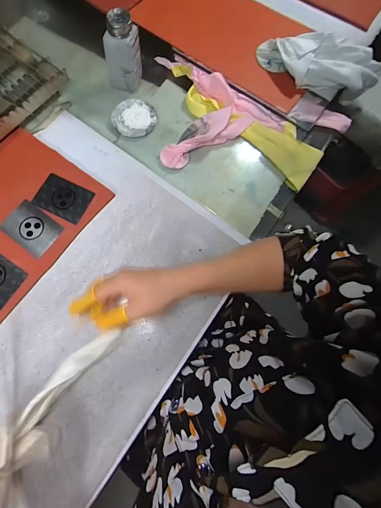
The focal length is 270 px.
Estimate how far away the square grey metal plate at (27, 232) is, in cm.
42.7
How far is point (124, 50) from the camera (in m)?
0.448
